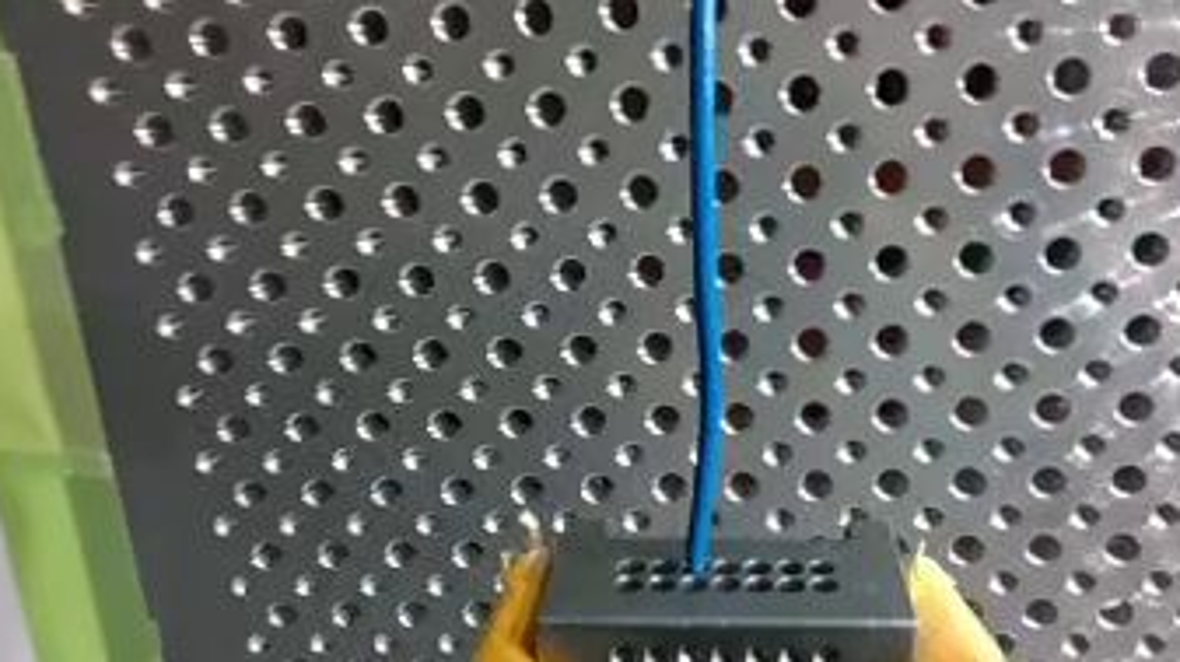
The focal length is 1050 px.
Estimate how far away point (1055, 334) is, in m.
0.27
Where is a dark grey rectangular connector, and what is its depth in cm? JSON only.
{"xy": [782, 628], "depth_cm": 11.2}
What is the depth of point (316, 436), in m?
0.29
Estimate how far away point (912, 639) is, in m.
0.11
